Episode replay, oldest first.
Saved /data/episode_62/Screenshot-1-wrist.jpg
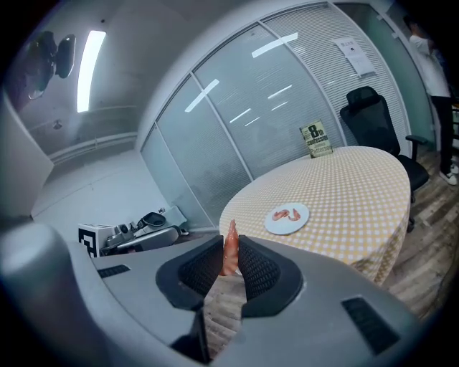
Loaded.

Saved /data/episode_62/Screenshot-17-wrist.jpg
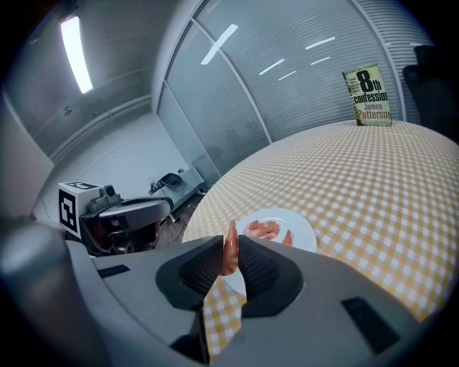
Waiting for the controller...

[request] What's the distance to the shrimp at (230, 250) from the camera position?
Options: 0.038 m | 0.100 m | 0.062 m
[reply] 0.100 m
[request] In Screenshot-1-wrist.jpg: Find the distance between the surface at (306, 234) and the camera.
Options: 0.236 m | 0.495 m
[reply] 0.236 m
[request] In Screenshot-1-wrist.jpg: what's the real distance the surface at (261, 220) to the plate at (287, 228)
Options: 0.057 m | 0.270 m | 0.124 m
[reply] 0.124 m
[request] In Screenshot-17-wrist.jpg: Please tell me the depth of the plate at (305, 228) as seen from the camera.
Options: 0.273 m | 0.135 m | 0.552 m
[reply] 0.135 m
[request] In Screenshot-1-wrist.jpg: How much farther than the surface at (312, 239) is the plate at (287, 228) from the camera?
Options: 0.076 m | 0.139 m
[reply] 0.076 m
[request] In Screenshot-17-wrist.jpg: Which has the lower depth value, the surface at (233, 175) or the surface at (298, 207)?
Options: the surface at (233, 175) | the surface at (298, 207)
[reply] the surface at (298, 207)
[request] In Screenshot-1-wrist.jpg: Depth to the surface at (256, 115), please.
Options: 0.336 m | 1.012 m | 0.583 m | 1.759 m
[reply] 1.012 m
